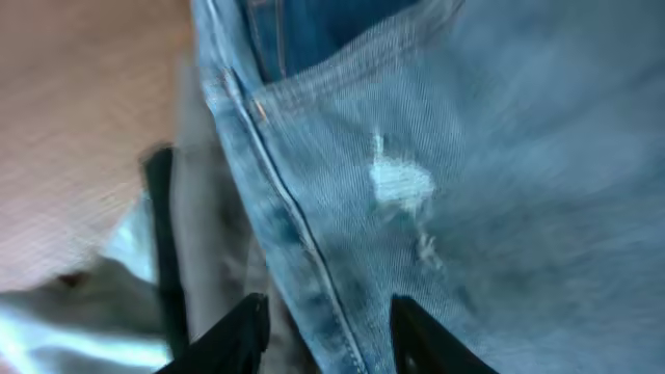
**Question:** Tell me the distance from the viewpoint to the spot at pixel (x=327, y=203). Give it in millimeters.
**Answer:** Approx. 106 millimeters.

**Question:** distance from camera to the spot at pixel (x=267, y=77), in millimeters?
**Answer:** Approx. 113 millimeters.

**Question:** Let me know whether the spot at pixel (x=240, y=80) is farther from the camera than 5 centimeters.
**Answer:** Yes.

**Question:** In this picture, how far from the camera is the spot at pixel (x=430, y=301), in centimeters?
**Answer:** Approx. 10.6 centimeters.

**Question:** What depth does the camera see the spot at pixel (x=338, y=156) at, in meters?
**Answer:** Approx. 0.106 meters.

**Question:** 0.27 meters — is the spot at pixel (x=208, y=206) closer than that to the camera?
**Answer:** Yes.

